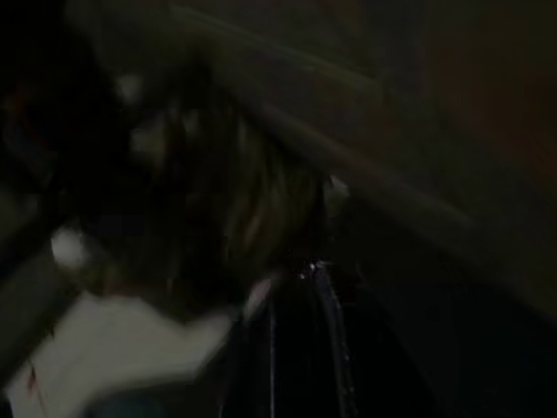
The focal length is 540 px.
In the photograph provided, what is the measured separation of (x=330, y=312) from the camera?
0.087 meters

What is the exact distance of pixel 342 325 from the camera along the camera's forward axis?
8.4 centimetres

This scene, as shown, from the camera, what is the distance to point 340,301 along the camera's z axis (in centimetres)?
8.8

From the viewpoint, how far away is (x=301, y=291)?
9.2 cm

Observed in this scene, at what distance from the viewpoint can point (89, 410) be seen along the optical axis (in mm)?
372
